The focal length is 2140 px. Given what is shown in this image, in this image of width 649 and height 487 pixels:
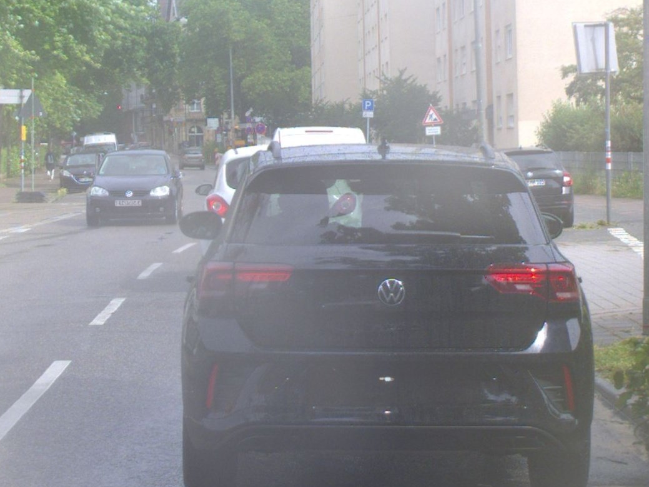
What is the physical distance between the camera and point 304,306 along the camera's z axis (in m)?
8.76

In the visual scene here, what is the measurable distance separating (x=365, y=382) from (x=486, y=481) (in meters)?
0.65

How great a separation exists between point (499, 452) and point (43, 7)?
58155 millimetres

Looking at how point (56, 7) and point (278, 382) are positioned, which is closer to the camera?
point (278, 382)

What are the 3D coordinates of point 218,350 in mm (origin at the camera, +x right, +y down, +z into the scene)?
(-436, 434, 8778)

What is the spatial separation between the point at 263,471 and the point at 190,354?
61 centimetres

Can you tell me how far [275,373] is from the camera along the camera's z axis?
876cm

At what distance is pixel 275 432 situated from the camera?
8813 millimetres

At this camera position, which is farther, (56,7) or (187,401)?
(56,7)

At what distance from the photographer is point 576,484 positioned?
28.7ft

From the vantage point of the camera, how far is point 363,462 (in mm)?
8743

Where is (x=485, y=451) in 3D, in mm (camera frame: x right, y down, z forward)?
(651, 839, 8734)

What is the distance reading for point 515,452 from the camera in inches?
343

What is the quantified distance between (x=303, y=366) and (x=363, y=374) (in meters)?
0.25

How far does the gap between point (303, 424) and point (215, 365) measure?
44 cm

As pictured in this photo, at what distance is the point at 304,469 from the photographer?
8690 millimetres

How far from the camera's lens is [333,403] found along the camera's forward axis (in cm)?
870

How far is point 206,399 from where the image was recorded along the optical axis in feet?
28.8

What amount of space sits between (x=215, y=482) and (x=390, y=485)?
73 centimetres

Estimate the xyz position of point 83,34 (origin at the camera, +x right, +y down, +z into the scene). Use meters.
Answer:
(-7.42, -6.38, 65.63)
